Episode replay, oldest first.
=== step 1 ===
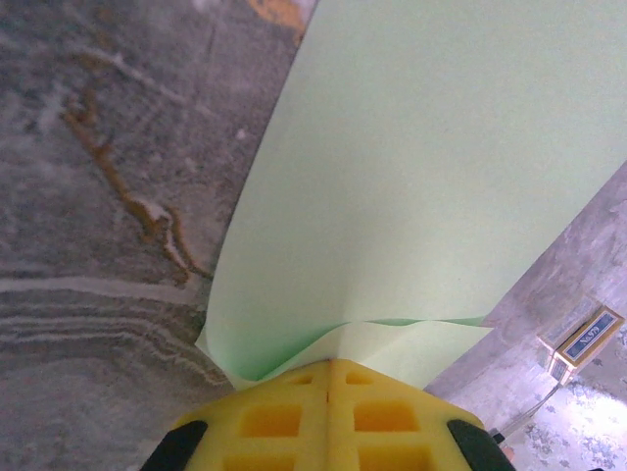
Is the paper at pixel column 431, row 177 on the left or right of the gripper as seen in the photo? Right
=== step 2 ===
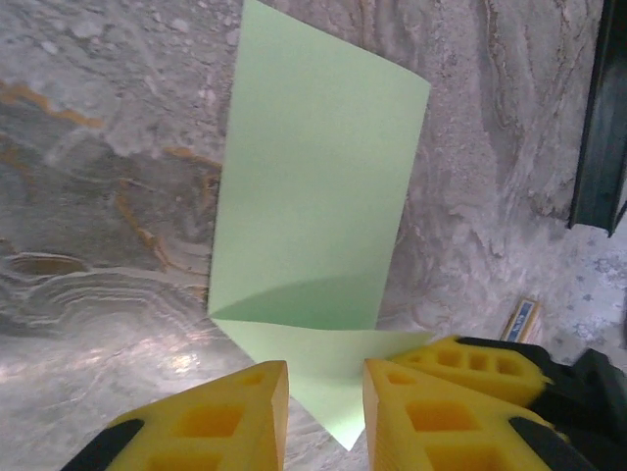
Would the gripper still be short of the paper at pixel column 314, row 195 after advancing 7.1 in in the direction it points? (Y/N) N
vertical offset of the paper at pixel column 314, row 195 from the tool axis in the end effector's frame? 0.8 in up
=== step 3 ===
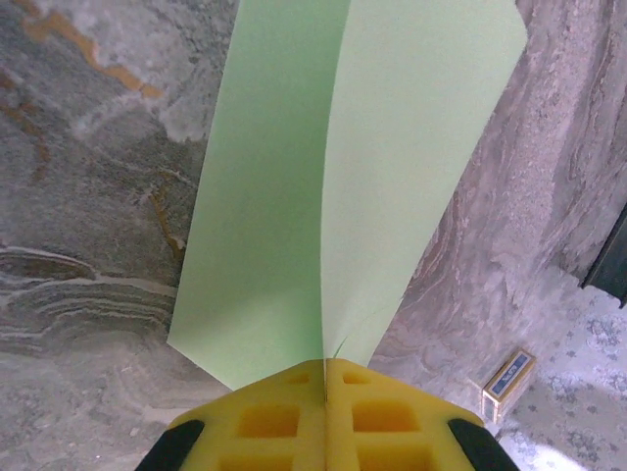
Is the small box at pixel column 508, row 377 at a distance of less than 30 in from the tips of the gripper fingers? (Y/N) Y
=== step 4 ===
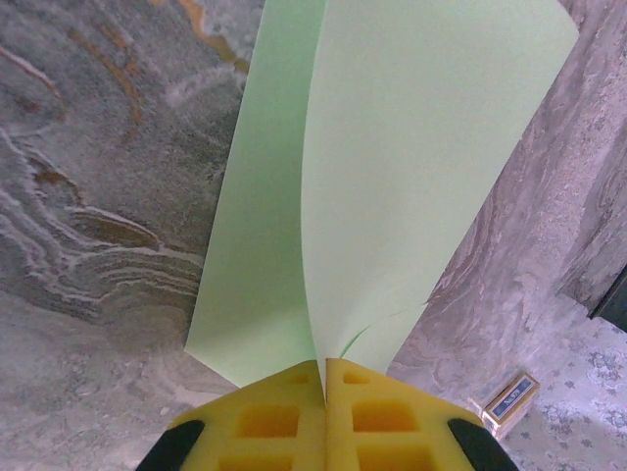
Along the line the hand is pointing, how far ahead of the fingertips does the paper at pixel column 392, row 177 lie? 1.1 in
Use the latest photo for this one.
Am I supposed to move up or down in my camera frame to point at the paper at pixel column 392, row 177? Up
